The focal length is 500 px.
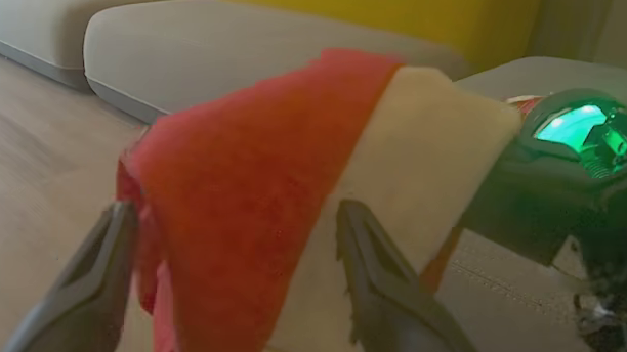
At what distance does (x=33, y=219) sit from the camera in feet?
3.506

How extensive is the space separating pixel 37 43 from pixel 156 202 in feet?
6.585

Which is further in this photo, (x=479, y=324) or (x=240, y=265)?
(x=479, y=324)

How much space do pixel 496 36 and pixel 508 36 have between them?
52mm

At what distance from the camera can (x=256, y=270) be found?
4.68 inches

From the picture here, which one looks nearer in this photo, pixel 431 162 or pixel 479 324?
pixel 431 162

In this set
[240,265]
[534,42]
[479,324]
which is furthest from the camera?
[534,42]

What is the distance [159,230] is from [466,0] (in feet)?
4.616

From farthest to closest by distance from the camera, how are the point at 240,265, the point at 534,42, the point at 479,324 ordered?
the point at 534,42
the point at 479,324
the point at 240,265

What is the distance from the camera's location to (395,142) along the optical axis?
5.14 inches

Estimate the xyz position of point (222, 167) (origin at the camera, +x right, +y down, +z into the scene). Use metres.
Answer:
(-0.022, -0.002, 0.121)

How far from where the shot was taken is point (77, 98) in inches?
68.05

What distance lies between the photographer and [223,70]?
122.4 cm

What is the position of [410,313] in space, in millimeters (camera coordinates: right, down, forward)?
(15, 22, 84)

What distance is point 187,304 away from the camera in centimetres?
11.5

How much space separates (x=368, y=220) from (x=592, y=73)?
1.170 meters

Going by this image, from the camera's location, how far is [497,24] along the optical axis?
1370 mm

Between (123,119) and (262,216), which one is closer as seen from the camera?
(262,216)

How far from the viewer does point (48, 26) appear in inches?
66.67

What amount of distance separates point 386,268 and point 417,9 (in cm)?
147.2

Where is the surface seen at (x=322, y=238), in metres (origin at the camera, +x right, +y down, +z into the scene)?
(0.002, 0.015, 0.122)

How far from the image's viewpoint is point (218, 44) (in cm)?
124.3

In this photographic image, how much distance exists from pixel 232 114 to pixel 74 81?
1860 millimetres
